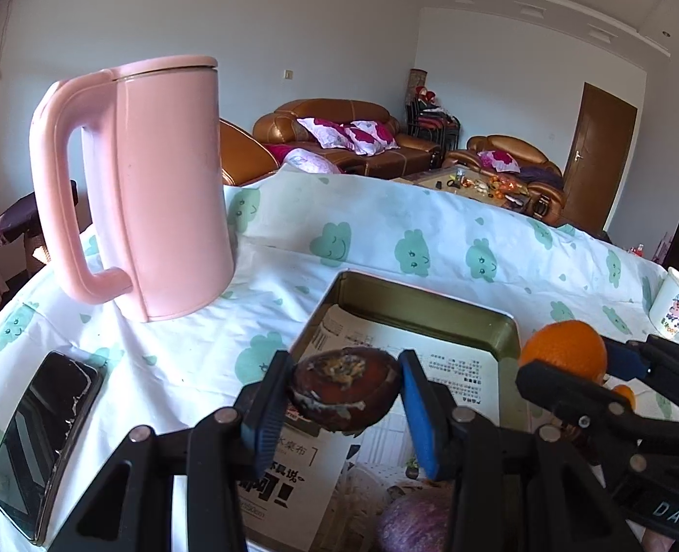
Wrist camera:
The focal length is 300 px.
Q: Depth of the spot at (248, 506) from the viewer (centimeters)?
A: 11.7 cm.
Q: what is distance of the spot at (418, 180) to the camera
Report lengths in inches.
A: 72.9 in.
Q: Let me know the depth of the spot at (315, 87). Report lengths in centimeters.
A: 265.5 cm.
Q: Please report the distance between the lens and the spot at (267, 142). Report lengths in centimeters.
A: 229.5 cm.
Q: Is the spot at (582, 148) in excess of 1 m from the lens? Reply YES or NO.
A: YES.
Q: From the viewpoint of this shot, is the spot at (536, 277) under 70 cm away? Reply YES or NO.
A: YES.
